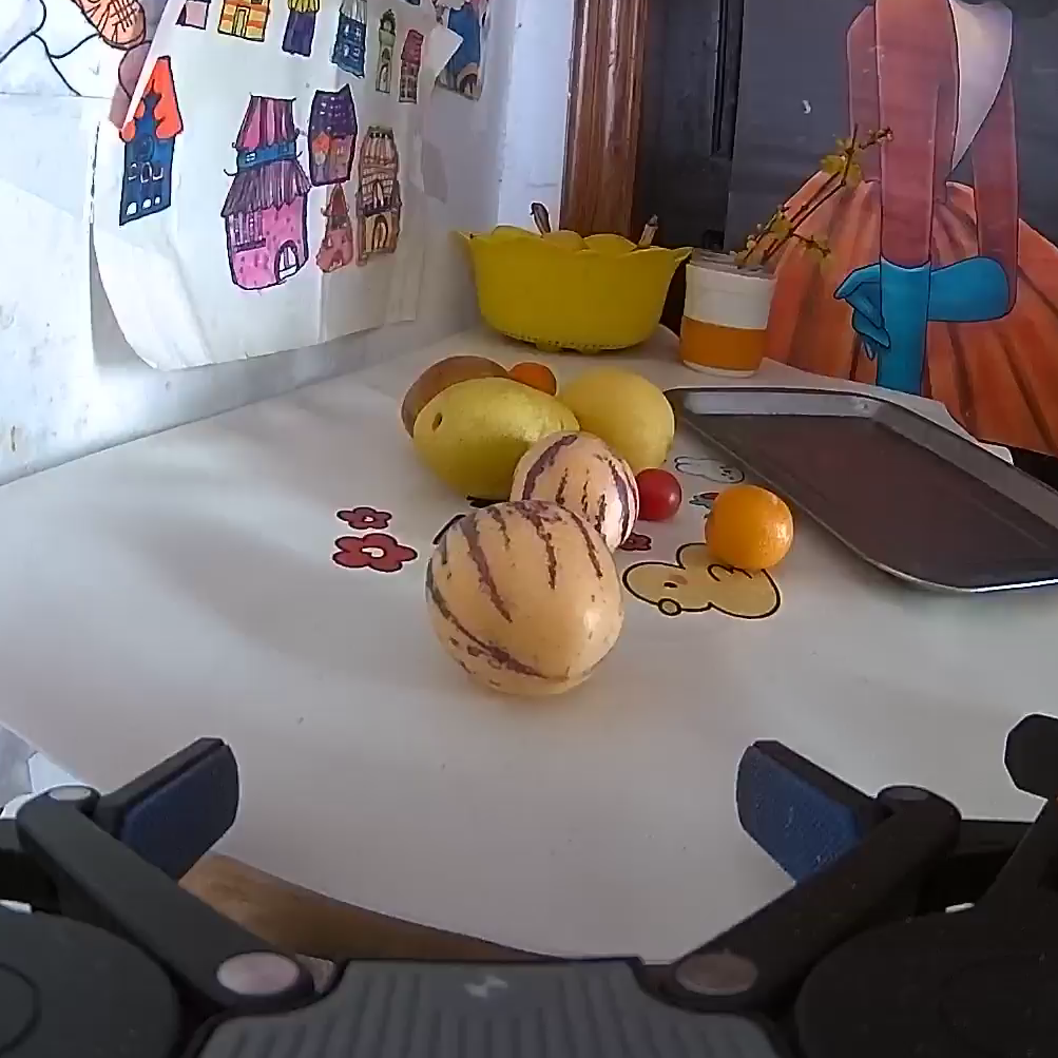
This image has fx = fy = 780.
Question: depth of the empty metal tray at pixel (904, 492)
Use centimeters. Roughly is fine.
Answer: Its depth is about 41 cm.

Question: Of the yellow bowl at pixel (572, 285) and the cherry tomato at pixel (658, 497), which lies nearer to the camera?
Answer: The cherry tomato is in front.

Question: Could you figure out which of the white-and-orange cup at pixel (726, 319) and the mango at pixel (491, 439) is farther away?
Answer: Farther: the white-and-orange cup

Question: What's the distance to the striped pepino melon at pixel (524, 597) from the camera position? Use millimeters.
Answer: Roughly 190 mm from the viewpoint.

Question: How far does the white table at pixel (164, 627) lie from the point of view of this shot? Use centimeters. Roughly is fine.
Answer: The camera is 21 cm from the white table at pixel (164, 627).

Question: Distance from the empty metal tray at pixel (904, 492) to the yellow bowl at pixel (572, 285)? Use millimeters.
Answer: I'd say 329 mm.

